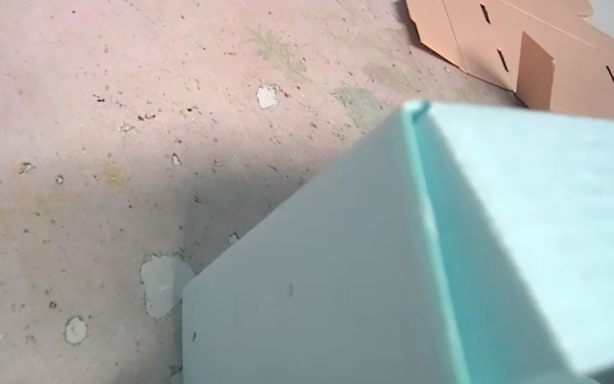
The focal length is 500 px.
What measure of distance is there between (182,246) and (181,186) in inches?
0.89

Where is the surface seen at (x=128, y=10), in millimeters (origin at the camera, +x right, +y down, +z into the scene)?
(-79, -74, 211)

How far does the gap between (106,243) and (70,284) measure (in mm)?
17

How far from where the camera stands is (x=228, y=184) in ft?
0.634

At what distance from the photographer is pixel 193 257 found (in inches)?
6.69

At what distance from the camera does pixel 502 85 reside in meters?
0.355

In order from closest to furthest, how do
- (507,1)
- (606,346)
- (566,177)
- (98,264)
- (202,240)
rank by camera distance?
1. (606,346)
2. (566,177)
3. (98,264)
4. (202,240)
5. (507,1)

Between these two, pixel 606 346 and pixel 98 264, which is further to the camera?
pixel 98 264

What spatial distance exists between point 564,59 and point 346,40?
0.234 metres

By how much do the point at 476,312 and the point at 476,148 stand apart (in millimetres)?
23

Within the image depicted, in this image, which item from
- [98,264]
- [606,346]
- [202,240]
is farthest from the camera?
[202,240]

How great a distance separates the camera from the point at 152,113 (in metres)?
0.190

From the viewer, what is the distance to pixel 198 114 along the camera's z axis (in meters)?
0.203

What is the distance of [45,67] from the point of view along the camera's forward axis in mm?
175

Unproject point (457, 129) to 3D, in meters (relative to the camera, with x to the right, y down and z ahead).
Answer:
(0.022, -0.008, 0.080)

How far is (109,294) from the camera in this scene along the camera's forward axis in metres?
0.148

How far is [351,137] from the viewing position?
24.8 centimetres

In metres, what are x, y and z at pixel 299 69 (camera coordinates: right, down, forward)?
(-0.006, -0.056, 0.252)

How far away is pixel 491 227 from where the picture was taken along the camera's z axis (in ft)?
0.229

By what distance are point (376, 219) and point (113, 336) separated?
0.099 meters

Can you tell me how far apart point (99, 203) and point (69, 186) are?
0.011m

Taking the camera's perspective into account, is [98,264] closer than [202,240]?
Yes

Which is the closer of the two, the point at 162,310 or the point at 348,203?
the point at 348,203
